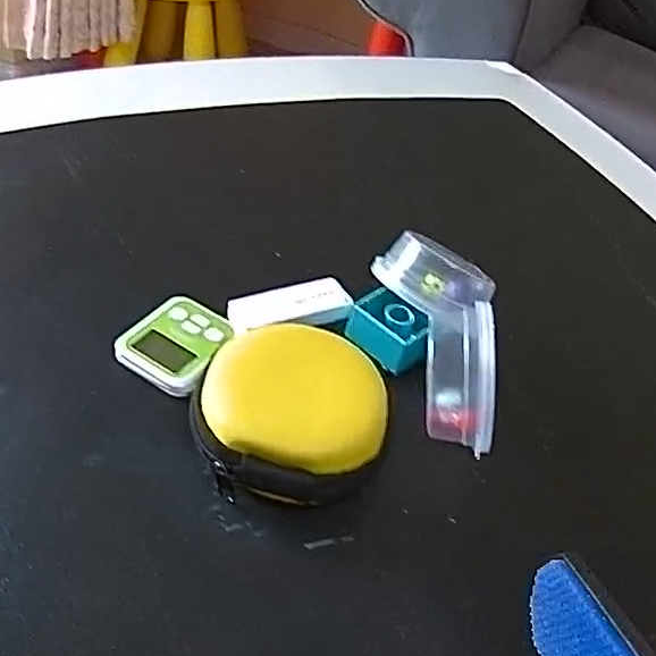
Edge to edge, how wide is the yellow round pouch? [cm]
7.1 centimeters.

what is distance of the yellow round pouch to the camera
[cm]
24.7 centimeters.

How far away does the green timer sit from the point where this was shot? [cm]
29.5 centimeters.

